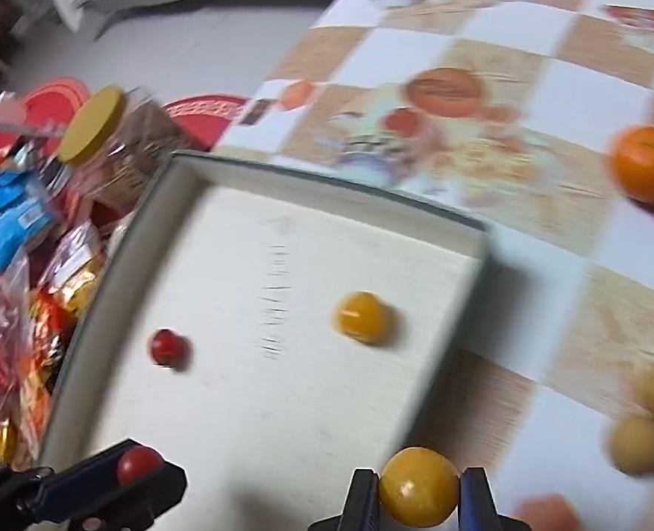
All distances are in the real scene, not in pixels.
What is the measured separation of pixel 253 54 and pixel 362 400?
1417 mm

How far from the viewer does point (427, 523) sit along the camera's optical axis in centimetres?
10.2

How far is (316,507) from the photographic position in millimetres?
191

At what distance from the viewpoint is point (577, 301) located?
18.4 centimetres

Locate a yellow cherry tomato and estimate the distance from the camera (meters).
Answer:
(418, 485), 0.100 meters

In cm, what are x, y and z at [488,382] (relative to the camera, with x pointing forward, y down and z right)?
(18.6, 5.0, 7.0)

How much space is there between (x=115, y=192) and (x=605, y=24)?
0.53 meters

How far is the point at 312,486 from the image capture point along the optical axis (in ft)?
0.64

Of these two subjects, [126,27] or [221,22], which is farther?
[126,27]

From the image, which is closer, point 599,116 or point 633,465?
point 633,465

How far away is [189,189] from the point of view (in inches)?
11.71

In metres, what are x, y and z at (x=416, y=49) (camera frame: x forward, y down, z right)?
(0.290, -0.152, 0.053)

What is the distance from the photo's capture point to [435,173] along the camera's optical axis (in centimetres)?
24.2

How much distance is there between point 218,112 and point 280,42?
0.81m

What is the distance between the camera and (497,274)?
0.673 ft

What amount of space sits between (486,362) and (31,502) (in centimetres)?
20.4

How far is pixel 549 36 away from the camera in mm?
255

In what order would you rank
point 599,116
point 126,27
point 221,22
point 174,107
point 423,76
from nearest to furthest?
point 599,116
point 423,76
point 174,107
point 221,22
point 126,27
